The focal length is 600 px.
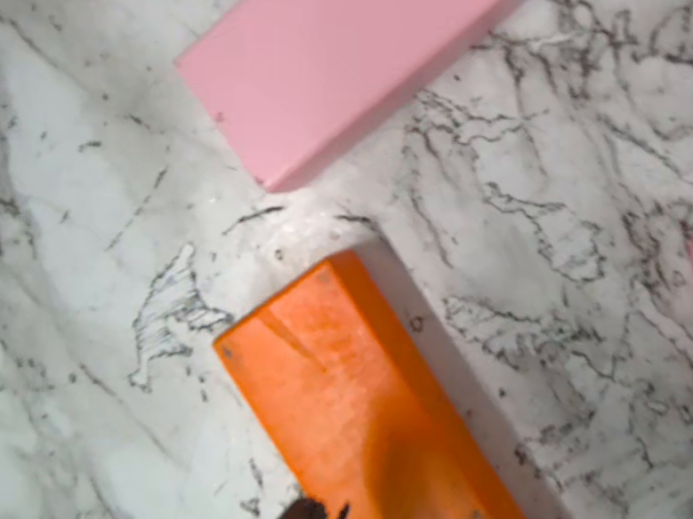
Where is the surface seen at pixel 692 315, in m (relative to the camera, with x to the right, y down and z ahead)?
(0.069, 0.011, 0.108)

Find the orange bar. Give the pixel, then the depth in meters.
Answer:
(406, 498), 0.119 meters

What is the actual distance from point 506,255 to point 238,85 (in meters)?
0.059

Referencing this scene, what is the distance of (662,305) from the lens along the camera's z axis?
110 millimetres

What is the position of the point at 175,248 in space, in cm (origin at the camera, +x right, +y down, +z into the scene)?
(-3.4, -0.3, 14.4)

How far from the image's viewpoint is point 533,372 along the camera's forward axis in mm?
121

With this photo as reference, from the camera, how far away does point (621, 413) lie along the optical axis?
11.6 centimetres

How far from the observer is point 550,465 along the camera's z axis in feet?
0.402

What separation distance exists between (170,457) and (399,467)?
5.7 centimetres

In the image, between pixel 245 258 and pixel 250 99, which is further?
pixel 245 258

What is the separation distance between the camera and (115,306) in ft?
0.494

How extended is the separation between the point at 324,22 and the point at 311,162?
2.4 cm

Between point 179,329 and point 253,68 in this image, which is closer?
point 253,68

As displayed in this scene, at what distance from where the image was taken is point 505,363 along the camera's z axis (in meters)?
0.123

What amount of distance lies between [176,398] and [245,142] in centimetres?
5.9

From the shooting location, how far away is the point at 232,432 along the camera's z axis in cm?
14.5

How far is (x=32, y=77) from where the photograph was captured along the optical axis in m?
0.150
